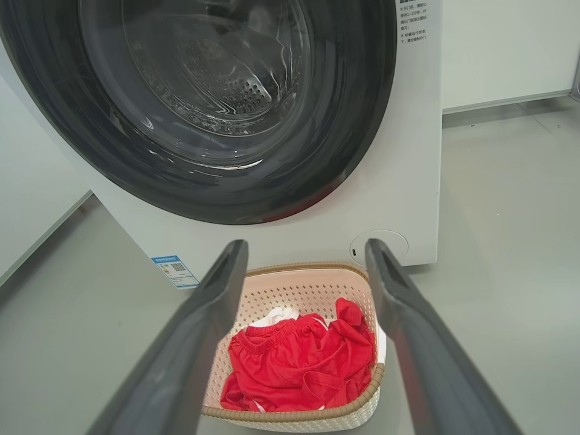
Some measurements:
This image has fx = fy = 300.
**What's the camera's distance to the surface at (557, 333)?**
41.5 centimetres, roughly.

